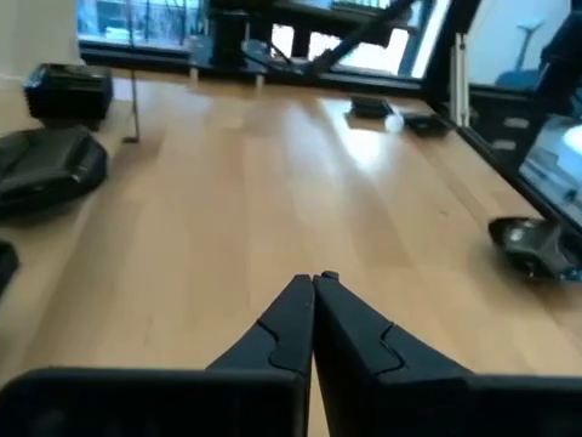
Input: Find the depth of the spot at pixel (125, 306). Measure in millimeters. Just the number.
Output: 250
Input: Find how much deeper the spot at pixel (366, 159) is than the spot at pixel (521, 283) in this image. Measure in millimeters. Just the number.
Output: 141
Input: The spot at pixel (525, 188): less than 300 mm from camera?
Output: no
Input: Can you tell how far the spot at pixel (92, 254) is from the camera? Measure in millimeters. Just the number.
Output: 281
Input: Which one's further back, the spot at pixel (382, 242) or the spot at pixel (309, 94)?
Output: spot at pixel (309, 94)
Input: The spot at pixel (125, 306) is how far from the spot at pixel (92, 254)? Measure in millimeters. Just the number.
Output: 58
